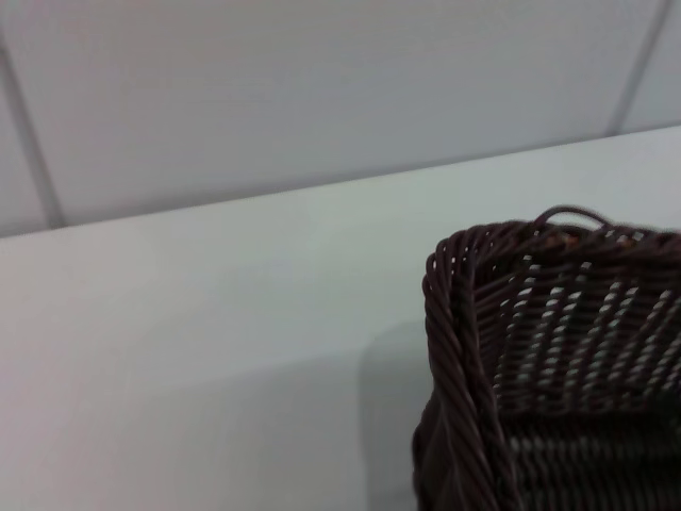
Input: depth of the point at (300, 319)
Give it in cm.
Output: 47.0
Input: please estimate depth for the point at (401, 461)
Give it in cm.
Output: 39.6
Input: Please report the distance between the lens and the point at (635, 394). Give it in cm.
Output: 42.7
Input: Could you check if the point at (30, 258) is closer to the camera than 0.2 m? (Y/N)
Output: N
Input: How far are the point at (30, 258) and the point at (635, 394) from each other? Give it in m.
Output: 0.451
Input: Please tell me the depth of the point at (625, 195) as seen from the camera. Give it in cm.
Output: 58.0
